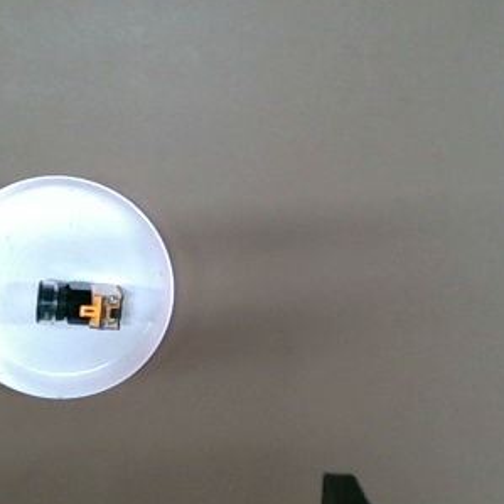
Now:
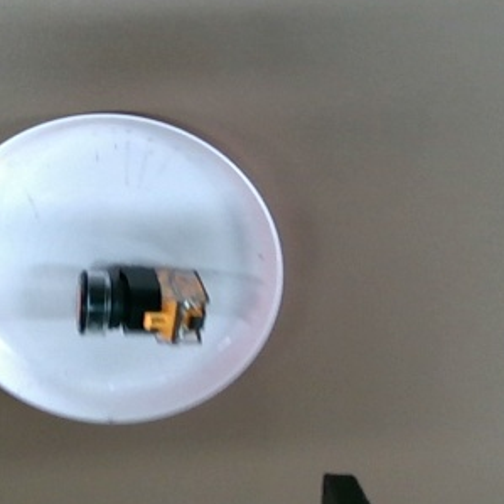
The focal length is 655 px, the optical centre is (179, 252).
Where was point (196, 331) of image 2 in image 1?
[116, 320]
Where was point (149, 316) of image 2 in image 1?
[83, 307]
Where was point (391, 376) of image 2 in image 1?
[263, 367]
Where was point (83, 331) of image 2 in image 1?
[38, 322]
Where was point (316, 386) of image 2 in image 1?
[209, 376]
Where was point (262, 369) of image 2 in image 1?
[169, 362]
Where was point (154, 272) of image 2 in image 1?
[88, 283]
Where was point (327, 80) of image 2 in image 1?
[195, 157]
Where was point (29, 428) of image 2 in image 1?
[1, 414]
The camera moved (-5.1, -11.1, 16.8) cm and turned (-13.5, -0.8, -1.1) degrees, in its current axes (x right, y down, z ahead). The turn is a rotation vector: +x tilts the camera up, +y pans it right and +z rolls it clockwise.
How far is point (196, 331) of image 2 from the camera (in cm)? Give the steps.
Same point in image 1: (116, 320)
Lens distortion: small
With the camera's turn undone = (116, 320) rotated by (13.5, 0.8, 1.1) degrees = (125, 164)
Shift in y = 164 - 331 = -167 px
Pixels from centre = 164 - 252 = -88 px
Depth = (focal length · move down - pixels from centre · move ahead) / shift = (655 · (-11.1) - (-88) · 16.8) / (-167) = (-7270.5 - (-1478.4)) / (-167) = -5792.1 / (-167) = 34.7 cm
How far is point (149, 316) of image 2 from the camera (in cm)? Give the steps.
Same point in image 1: (83, 307)
Lens distortion: small
With the camera's turn undone = (83, 307) rotated by (13.5, 0.8, 1.1) degrees = (92, 150)
Shift in y = 150 - 316 = -166 px
Pixels from centre = 150 - 252 = -102 px
Depth = (focal length · move down - pixels from centre · move ahead) / shift = (655 · (-11.1) - (-102) · 16.8) / (-166) = (-7270.5 - (-1713.6)) / (-166) = -5556.9 / (-166) = 33.5 cm
